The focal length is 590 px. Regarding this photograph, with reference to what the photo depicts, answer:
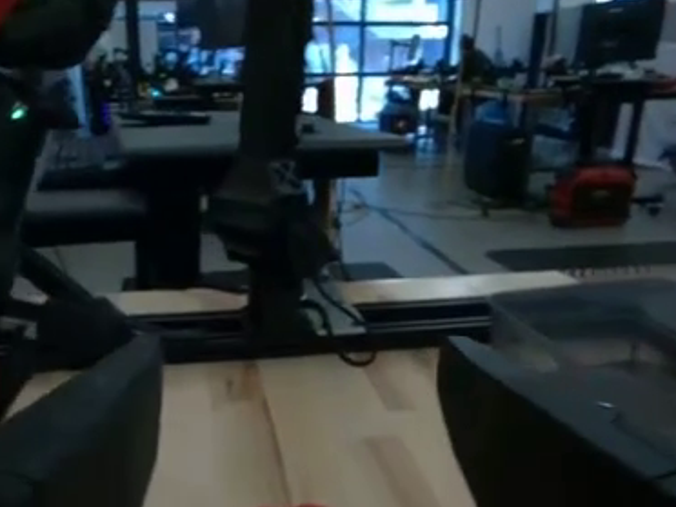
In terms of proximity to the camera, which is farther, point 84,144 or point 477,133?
point 477,133

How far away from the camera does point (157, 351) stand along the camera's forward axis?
0.324 feet

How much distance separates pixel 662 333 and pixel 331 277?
0.307 m

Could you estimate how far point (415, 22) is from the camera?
514.6cm

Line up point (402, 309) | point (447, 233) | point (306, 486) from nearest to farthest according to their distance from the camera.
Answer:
point (306, 486)
point (402, 309)
point (447, 233)

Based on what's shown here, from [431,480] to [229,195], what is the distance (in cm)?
27.6

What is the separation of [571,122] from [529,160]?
1.442 feet

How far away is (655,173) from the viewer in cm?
488.0

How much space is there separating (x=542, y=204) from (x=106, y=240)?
3.984 m

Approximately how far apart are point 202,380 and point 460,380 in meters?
0.434

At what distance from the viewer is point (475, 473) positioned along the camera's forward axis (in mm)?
96

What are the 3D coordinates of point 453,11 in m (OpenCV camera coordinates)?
(0.963, -2.073, 5.277)

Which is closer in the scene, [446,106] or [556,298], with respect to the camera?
[556,298]

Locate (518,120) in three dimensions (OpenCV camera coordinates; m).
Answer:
(1.327, -0.994, 4.680)

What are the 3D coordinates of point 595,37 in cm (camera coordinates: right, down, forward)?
(163.4, -139.7, 409.6)

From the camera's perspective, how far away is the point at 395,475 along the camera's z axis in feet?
1.329

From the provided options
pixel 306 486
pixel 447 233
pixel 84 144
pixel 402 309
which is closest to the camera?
pixel 306 486

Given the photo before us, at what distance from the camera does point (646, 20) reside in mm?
3937

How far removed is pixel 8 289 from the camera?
0.304 m

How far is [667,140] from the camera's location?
15.853 ft

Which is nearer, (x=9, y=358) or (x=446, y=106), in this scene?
(x=9, y=358)

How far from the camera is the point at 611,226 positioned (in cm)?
403.4

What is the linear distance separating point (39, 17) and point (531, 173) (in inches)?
176.85
